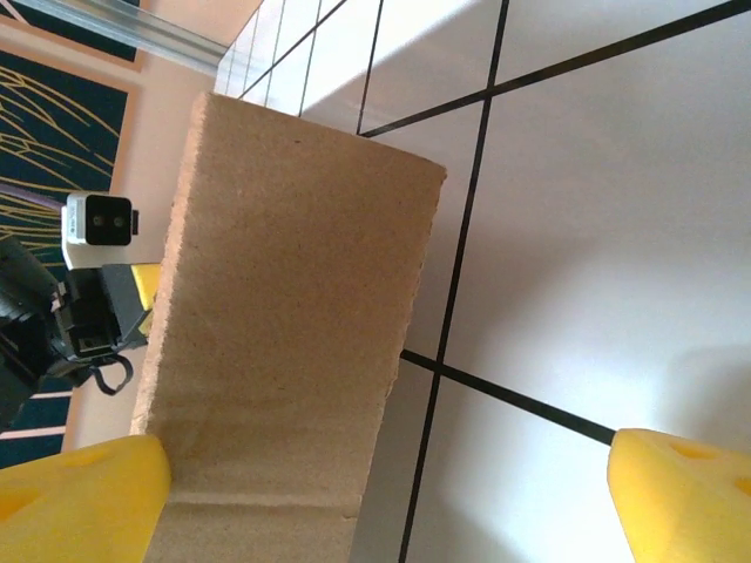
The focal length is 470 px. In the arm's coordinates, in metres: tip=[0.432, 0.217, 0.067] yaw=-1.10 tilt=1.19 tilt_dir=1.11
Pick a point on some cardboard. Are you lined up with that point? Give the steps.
Cardboard: pixel (300, 225)
Where the gripper would land if it went straight down: (558, 457)
Offset right in the picture ≈ 0.002 m
Offset up in the picture ≈ 0.046 m
Picture right, in the arm's axes = (cos(yaw), sin(yaw)) = (cos(-1.10), sin(-1.10)) = (0.454, -0.891)
Picture up, in the arm's axes = (-sin(yaw), cos(yaw)) = (0.891, 0.454)
Move = offset right · picture right + offset up · picture up = 0.002 · (0.454, -0.891) + 0.046 · (0.891, 0.454) = (0.042, 0.019) m
New position = tip + move = (0.432, 0.217) + (0.042, 0.019) = (0.474, 0.236) m
Distance to move = √(0.042² + 0.019²) = 0.046 m
Lined up (within 0.02 m)? 0.046 ≥ 0.02, so no
